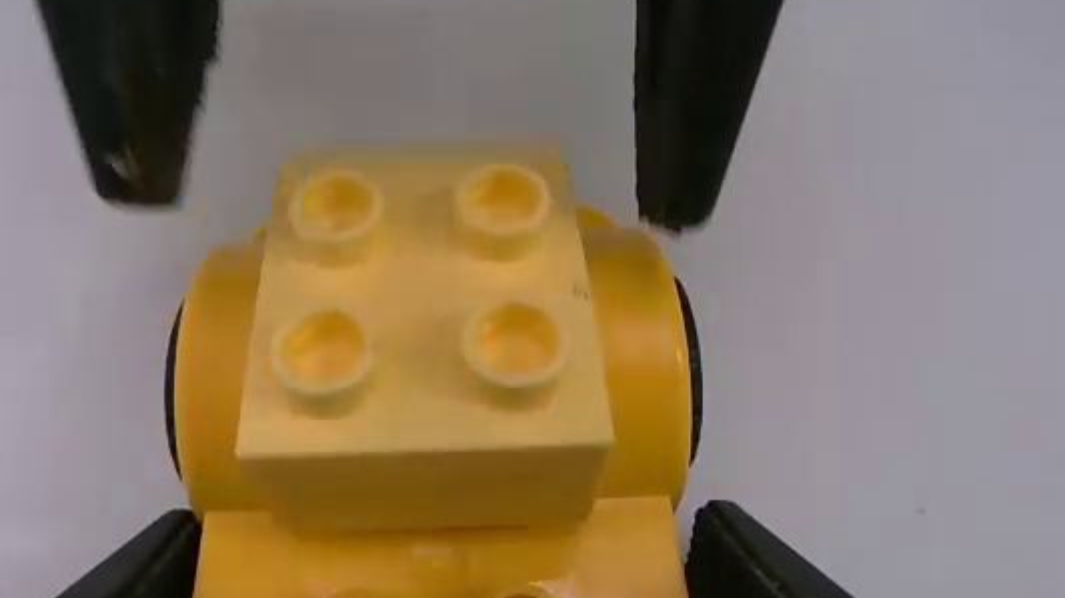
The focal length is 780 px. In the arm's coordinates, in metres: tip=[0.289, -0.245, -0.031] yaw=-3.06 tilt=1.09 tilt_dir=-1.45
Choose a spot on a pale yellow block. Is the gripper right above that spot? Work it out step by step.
Pale yellow block: at (423, 323)
Going straight down, the gripper lands at: (453, 550)
Offset right in the image ≈ 0.000 m
Offset up in the image ≈ 0.012 m
Image right, in the arm's axes = (cos(yaw), sin(yaw)) = (cos(-3.06), sin(-3.06)) = (-0.997, -0.082)
Image up, in the arm's axes = (-sin(yaw), cos(yaw)) = (0.082, -0.997)
Move = offset right * image right + offset up * image up = 0.000 * (-0.997, -0.082) + 0.012 * (0.082, -0.997) = (0.001, -0.012) m
Goal = tip + move = (0.289, -0.245) + (0.001, -0.012) = (0.290, -0.257) m
Distance to move = sqrt(0.001^2 + (-0.012)^2) = 0.012 m
Lined up (within 0.02 m)? 0.012 < 0.02, so yes
